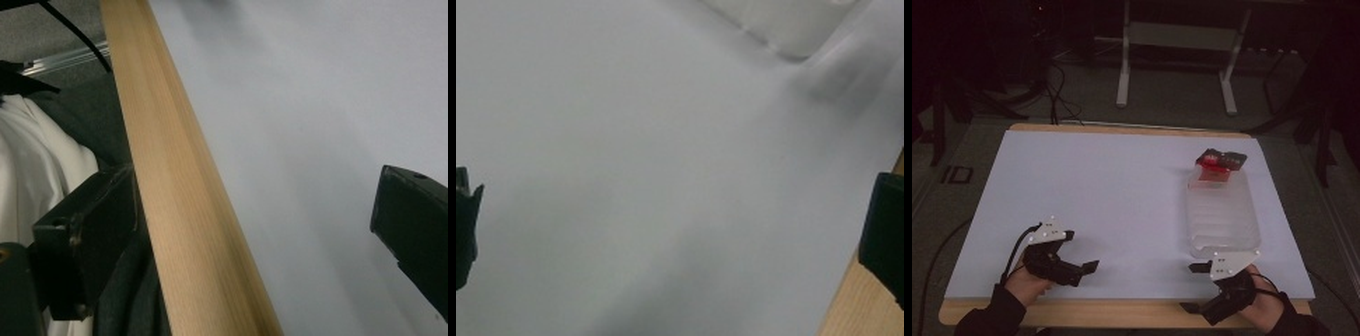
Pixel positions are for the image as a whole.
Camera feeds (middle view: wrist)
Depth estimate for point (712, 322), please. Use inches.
~7 inches
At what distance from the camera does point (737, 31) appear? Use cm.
~32 centimetres
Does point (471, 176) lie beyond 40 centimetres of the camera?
no
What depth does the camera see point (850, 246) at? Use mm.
~222 millimetres
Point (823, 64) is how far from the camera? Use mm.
~329 millimetres
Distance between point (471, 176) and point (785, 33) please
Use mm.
~240 millimetres
